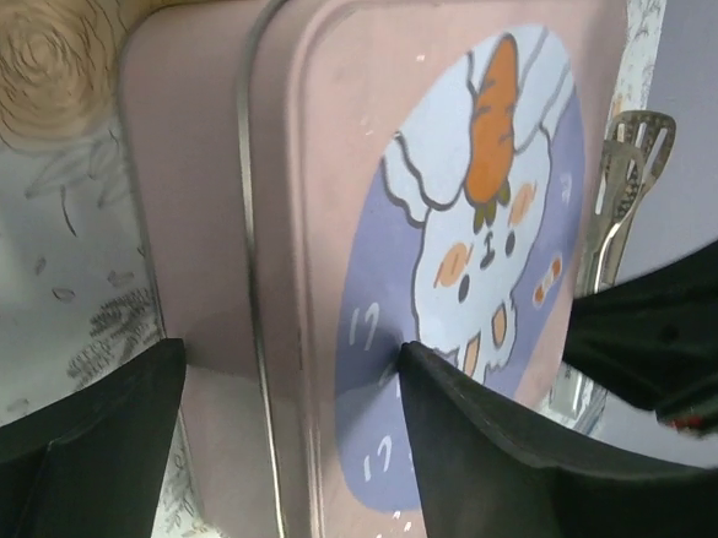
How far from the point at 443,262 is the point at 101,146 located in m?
0.10

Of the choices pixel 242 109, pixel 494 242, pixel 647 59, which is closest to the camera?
pixel 242 109

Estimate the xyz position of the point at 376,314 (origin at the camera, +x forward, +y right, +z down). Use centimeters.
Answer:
(13.3, 0.4, 1.1)

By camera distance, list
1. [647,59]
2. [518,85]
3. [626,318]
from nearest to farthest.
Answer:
[518,85] < [626,318] < [647,59]

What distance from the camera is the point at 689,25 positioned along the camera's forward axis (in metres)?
0.51

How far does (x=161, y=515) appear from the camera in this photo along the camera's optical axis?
171 mm

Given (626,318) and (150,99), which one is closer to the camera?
(150,99)

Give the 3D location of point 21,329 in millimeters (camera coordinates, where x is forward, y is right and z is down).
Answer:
(118, -81, 14)

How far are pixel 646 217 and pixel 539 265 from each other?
0.47 m

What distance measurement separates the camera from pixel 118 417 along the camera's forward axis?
9.1cm

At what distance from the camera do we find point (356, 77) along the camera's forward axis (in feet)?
0.34

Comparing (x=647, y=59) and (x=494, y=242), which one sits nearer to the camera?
(x=494, y=242)

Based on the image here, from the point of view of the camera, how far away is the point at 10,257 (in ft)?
0.37

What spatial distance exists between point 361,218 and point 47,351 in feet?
0.28

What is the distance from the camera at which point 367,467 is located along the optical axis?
14.9 cm

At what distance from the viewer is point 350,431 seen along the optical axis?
0.14 metres

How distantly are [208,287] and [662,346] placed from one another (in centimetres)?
21.5

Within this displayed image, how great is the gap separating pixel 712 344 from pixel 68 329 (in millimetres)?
247

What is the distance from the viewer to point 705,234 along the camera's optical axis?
592mm

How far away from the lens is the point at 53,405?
86 millimetres

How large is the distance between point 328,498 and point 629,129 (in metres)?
0.39

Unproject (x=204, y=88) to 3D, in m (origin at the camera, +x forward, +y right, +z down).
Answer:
(0.103, -0.031, -0.036)
